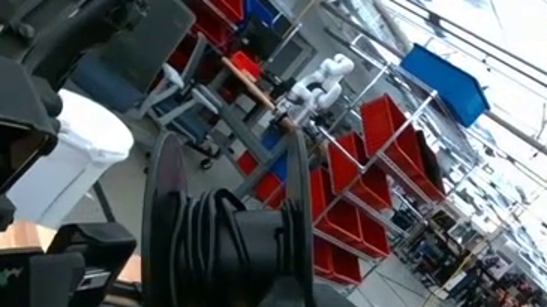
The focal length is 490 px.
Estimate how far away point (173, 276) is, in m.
0.12
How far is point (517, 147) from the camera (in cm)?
425.9
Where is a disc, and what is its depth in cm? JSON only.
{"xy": [165, 186], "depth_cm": 12.1}
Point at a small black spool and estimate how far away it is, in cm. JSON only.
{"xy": [219, 247], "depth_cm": 11.8}
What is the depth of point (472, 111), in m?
3.08
